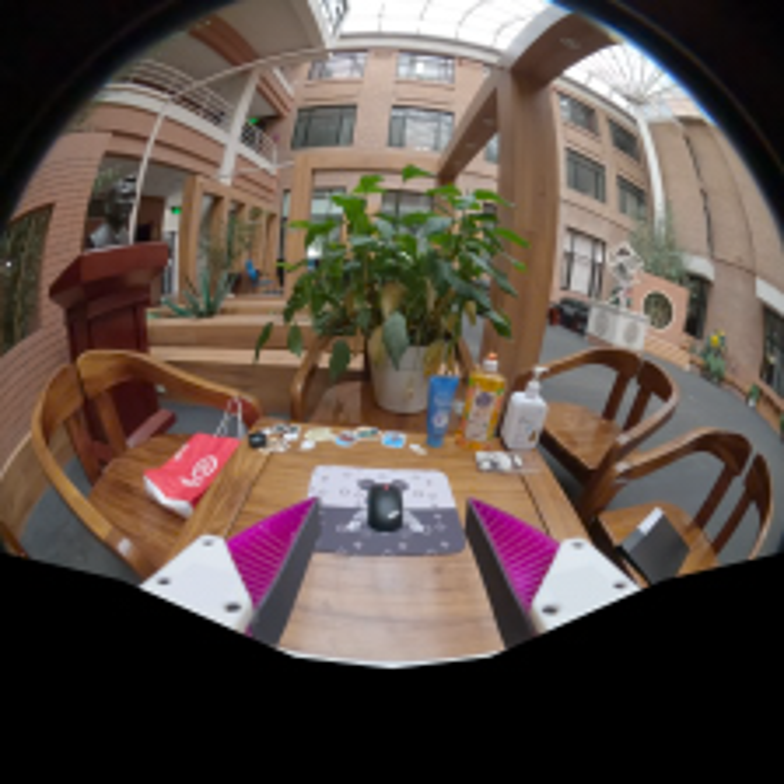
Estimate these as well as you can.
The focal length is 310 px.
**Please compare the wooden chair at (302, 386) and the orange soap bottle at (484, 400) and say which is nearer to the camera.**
The orange soap bottle

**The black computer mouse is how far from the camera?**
471 millimetres

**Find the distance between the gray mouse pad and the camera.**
481 millimetres

